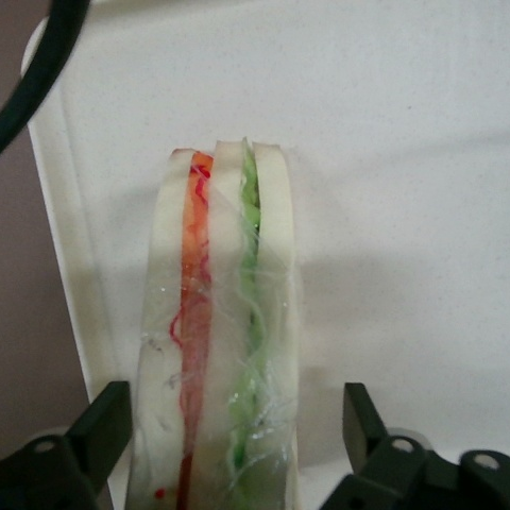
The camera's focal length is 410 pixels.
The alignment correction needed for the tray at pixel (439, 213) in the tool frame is 8.1 cm right and 7.0 cm up.
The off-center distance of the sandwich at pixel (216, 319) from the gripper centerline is 0.5 cm left.
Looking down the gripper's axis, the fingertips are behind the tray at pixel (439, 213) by 1.5 cm.
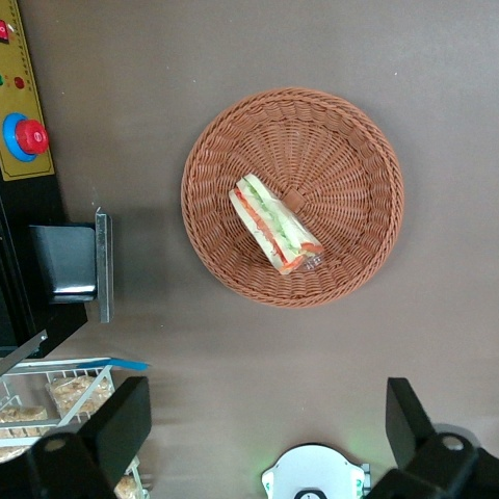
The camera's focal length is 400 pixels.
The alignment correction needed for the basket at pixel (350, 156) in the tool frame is 8.2 cm right and 12.0 cm up.
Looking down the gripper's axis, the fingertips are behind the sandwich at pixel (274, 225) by 35.5 cm.
